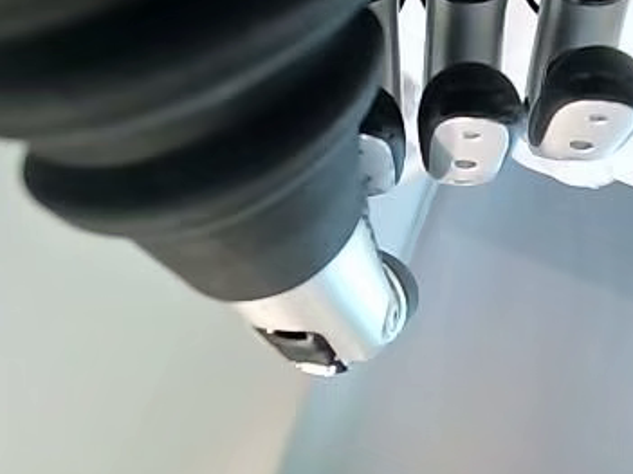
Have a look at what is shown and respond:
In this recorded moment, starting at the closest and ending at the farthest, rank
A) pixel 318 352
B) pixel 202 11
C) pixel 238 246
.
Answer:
pixel 202 11 → pixel 238 246 → pixel 318 352

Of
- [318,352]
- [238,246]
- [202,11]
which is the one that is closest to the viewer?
[202,11]

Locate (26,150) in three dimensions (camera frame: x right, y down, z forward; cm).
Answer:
(-3.1, -1.0, 6.5)

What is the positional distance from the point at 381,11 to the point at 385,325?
0.066 m

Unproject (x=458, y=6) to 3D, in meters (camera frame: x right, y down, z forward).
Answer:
(0.033, -0.054, 0.121)

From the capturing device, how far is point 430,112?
129 mm

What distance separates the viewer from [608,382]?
4.715 ft

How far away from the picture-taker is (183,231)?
6.7 cm

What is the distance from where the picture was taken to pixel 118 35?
5.1 centimetres

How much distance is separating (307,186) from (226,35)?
0.023 metres

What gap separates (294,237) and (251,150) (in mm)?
16

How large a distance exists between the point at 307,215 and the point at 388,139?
6.3 cm

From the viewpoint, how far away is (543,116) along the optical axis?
117mm

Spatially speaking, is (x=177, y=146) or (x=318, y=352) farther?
(x=318, y=352)

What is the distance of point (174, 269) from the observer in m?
0.078

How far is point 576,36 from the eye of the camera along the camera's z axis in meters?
0.114

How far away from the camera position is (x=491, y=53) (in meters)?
0.128

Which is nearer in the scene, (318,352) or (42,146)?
(42,146)

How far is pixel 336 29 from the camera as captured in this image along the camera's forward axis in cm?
5.9

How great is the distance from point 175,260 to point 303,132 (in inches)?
0.99

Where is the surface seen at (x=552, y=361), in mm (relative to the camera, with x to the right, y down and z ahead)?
(660, 350, 1468)
